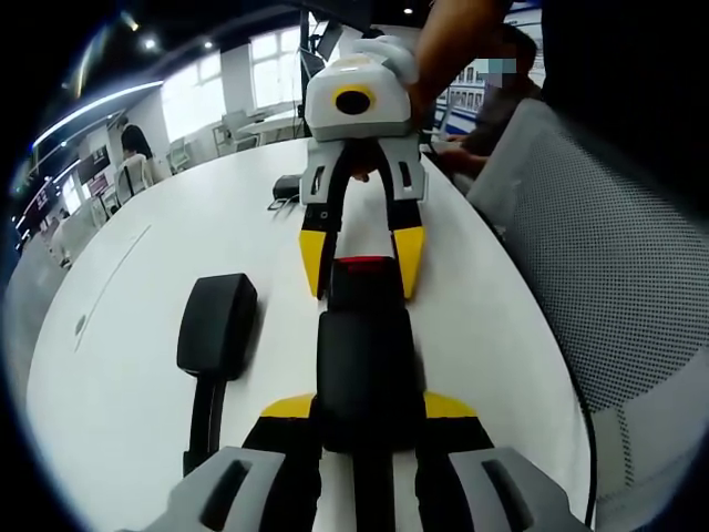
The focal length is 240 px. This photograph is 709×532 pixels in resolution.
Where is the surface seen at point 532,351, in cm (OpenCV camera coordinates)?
(12.0, 4.8, 13.3)

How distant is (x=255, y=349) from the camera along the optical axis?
5.67 inches

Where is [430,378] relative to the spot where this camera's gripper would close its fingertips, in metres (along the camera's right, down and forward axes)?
(0.035, -0.002, 0.014)

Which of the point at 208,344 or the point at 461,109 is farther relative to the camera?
the point at 461,109

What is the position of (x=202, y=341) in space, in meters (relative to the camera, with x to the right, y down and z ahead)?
(-0.103, 0.036, 0.118)

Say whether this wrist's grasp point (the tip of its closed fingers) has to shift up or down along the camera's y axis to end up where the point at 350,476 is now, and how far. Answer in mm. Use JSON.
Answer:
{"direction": "down", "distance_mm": 40}

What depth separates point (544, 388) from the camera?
0.113 meters

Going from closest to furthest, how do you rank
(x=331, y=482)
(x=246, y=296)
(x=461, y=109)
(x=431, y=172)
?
(x=331, y=482) → (x=246, y=296) → (x=431, y=172) → (x=461, y=109)

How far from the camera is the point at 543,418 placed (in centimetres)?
9.9

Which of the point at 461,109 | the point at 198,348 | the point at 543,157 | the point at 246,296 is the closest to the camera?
the point at 198,348

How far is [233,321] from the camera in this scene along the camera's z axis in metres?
0.131

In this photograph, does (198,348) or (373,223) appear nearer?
(198,348)

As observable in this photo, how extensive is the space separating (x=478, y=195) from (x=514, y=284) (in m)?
0.163

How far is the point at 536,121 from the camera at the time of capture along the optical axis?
171mm

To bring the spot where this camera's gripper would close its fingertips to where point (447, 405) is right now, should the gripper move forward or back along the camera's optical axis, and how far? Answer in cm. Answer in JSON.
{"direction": "back", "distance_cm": 2.8}

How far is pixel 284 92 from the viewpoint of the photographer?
2.804 meters

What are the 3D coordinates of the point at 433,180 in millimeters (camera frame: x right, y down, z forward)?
(106, -164, 331)

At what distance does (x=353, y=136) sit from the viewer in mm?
162

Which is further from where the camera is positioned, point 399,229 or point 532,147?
point 532,147

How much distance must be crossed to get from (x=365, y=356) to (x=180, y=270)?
0.239 metres

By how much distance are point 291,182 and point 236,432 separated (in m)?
0.281

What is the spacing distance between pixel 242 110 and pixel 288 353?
2.965 metres

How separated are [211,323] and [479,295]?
0.196 meters

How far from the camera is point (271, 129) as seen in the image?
4.989 feet

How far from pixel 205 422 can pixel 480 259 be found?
9.98 inches

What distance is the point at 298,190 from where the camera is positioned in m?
0.271

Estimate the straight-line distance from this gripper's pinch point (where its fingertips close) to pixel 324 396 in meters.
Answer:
0.032
